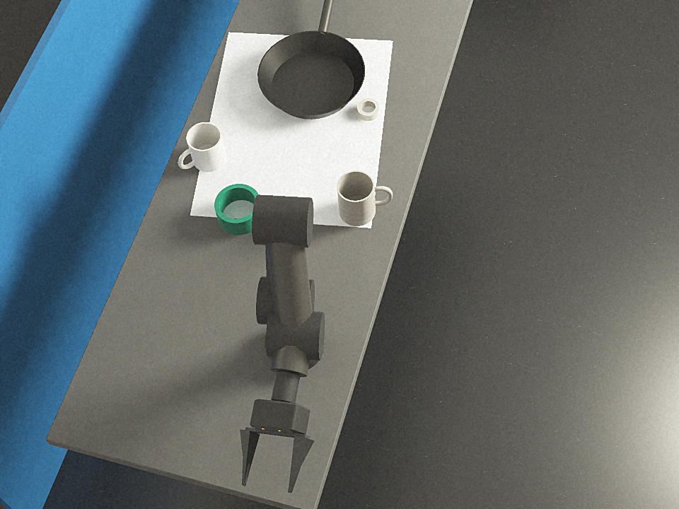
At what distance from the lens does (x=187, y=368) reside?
2152 mm

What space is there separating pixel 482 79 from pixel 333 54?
1139 millimetres

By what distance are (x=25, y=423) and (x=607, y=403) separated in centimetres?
152.0

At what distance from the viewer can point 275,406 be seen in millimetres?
1910

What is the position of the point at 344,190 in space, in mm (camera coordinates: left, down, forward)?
(-10, -133, 2286)

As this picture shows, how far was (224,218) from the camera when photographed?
2.262m

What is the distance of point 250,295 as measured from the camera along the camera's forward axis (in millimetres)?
2225

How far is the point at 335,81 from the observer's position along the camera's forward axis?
8.133ft

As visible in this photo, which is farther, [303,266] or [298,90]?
[298,90]

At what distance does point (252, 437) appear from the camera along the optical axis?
1.937 m

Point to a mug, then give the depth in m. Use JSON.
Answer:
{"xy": [204, 148], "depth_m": 2.406}

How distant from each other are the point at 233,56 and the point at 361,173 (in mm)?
501

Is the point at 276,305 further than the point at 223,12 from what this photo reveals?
No

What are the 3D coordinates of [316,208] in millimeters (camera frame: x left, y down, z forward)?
(48, -96, 2318)

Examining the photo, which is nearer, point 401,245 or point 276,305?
point 276,305

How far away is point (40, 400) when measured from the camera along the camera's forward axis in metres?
2.752

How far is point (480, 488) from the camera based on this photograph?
9.450ft

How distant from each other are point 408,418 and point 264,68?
41.84 inches
